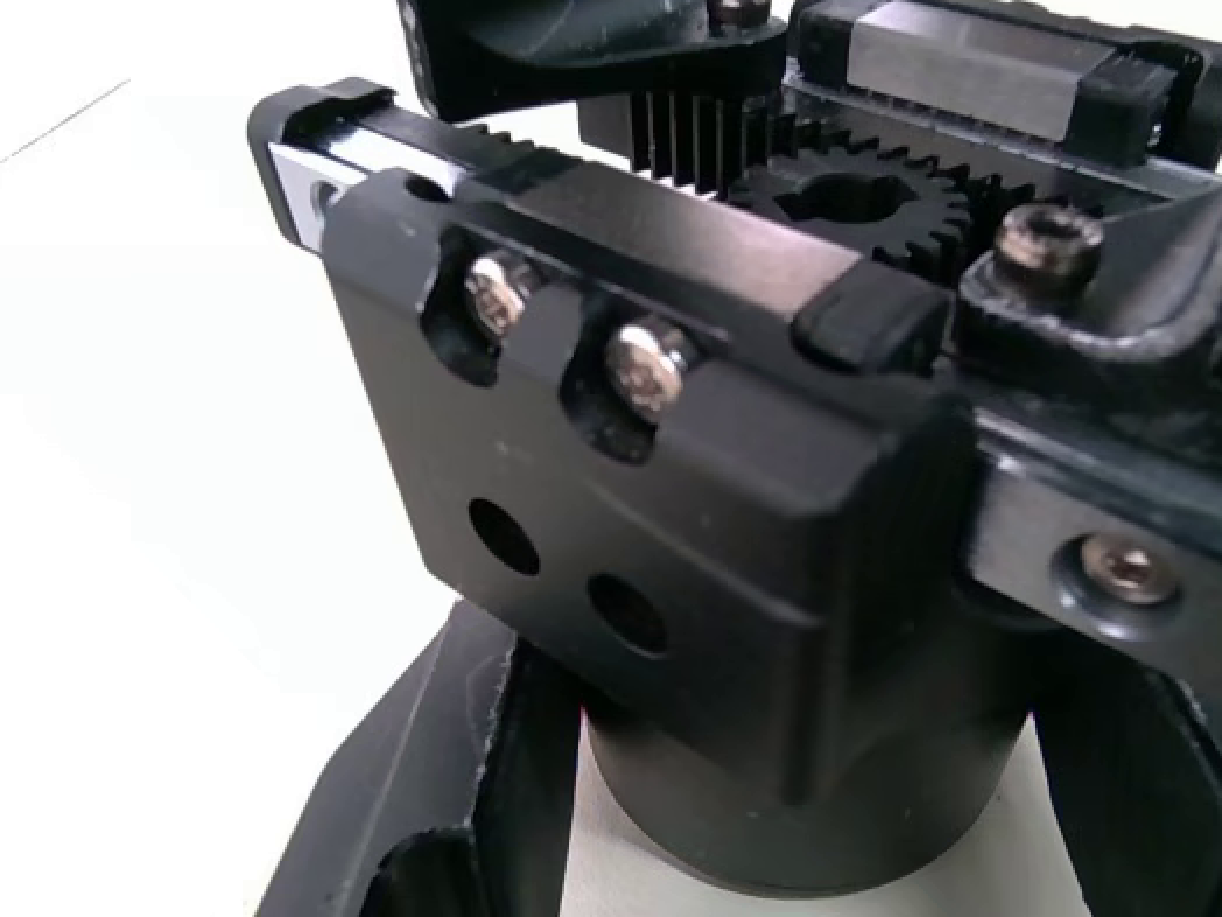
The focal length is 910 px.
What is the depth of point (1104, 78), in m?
0.064
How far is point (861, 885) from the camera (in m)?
0.090
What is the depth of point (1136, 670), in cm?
6.7
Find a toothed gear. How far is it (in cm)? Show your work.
Position in the image: (885, 204)
Opposite edges: (770, 159), (971, 234)
Size in pixels = √((971 - 770)² + (234 - 159)²) = 215 px
Physical size ≈ 1.5 cm
Distance from the camera = focal length × physical size / size in pixels = 910 × 1.5 / 215 = 6.3 cm
